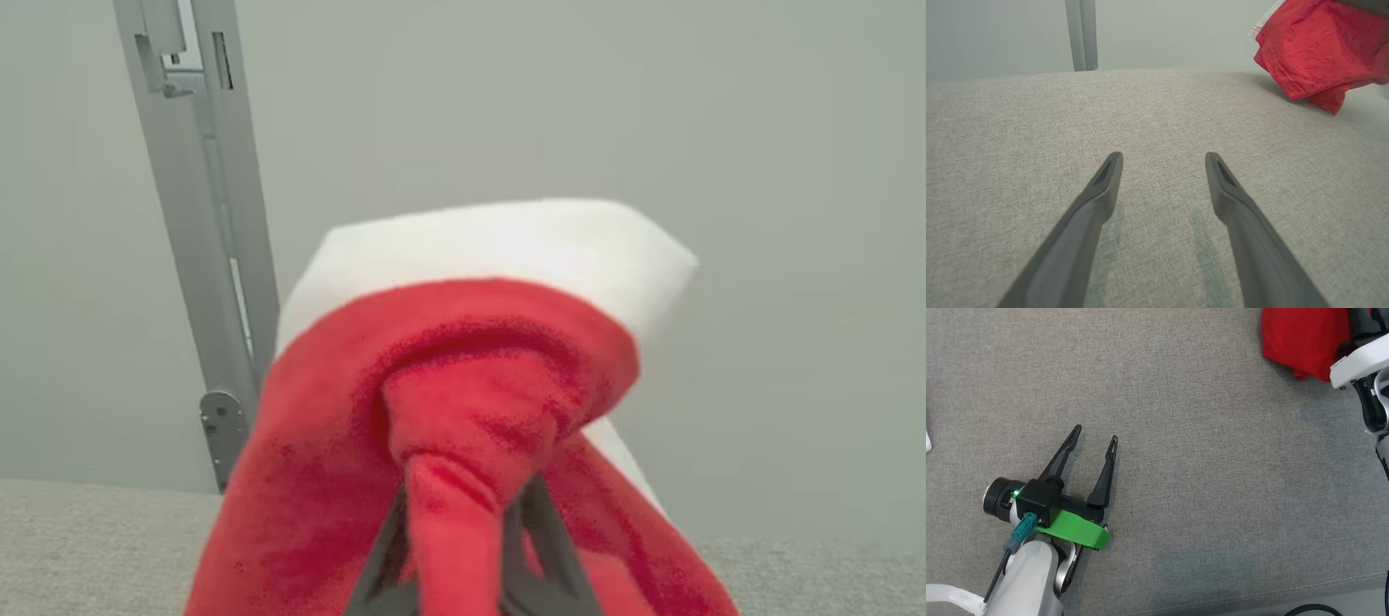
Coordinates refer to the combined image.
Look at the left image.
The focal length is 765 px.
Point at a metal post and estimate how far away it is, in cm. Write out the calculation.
Position in the image: (196, 164)
Endpoints: (154, 179), (257, 157)
Size in the image = √((257 - 154)² + (179 - 157)²) = 105 px
Physical size ≈ 7.8 cm
Distance = focal length · physical size / size in the image = 765 · 7.8 / 105 = 56.8 cm
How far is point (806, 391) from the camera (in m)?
0.590
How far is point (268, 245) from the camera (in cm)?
57.5
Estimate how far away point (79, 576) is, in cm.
26.7
